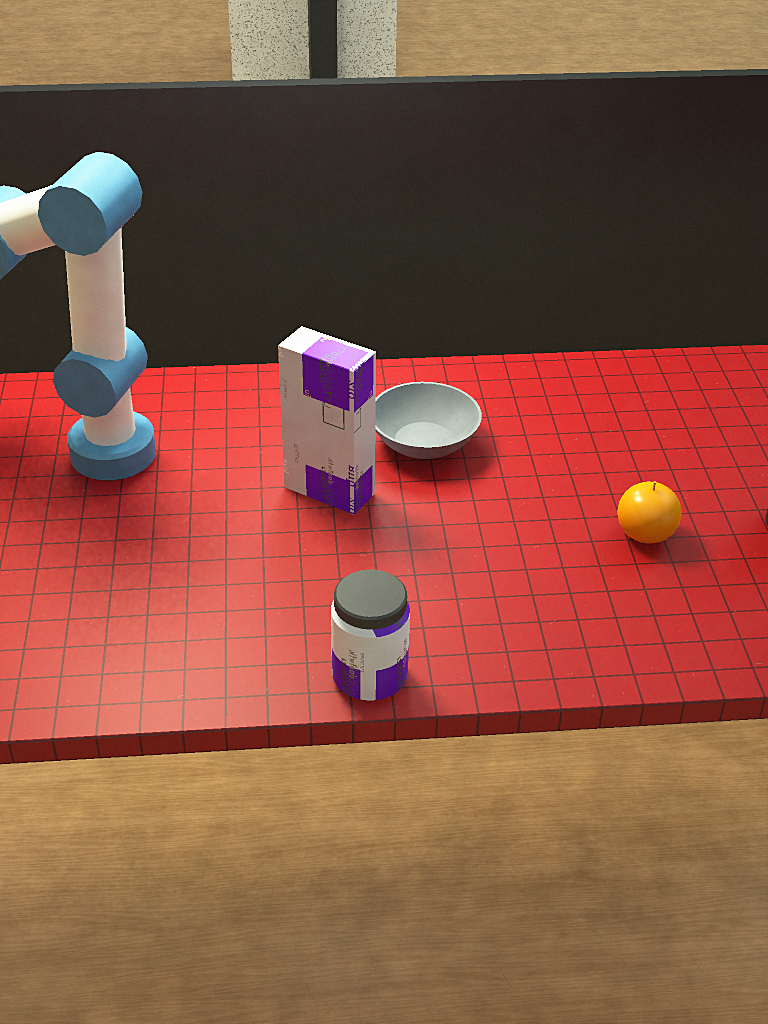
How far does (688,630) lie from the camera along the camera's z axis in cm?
126.3

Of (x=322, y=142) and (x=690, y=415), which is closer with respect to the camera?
(x=690, y=415)

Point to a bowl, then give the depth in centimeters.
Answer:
(426, 419), 150.9 centimeters

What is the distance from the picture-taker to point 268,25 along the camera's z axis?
4.13 m

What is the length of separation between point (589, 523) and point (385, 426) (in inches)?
10.14

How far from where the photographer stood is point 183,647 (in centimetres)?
123.7

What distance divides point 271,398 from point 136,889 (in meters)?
0.87

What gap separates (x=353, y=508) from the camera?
138.2cm

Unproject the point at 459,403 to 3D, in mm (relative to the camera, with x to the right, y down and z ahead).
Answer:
(85, -122, 1496)

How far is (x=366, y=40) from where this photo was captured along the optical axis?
13.741 feet

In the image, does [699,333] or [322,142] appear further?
[699,333]

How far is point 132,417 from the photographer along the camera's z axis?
1.42m

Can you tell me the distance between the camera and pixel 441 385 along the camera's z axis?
1.50m

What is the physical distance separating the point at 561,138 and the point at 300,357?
66.0 centimetres

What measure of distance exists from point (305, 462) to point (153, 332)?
61.1 cm

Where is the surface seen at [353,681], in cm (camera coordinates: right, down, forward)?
(-2.7, 14.9, 117.1)

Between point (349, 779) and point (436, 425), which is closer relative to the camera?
point (436, 425)

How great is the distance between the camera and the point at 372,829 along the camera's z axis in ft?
6.87
